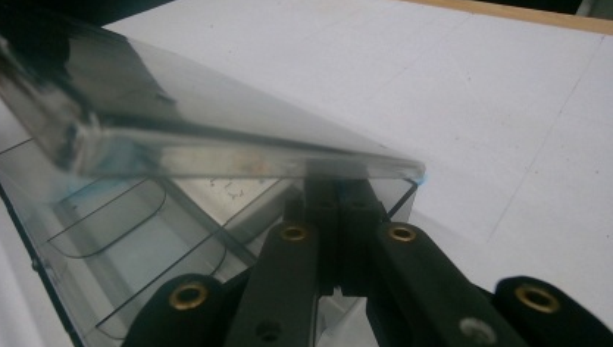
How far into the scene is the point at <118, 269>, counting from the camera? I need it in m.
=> 0.16 metres
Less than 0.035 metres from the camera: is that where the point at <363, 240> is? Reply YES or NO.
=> NO
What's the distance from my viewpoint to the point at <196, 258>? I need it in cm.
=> 16 centimetres
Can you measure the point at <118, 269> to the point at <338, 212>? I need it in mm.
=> 137 millimetres
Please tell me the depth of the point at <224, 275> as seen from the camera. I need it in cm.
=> 15 centimetres
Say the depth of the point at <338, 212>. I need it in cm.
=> 8 centimetres
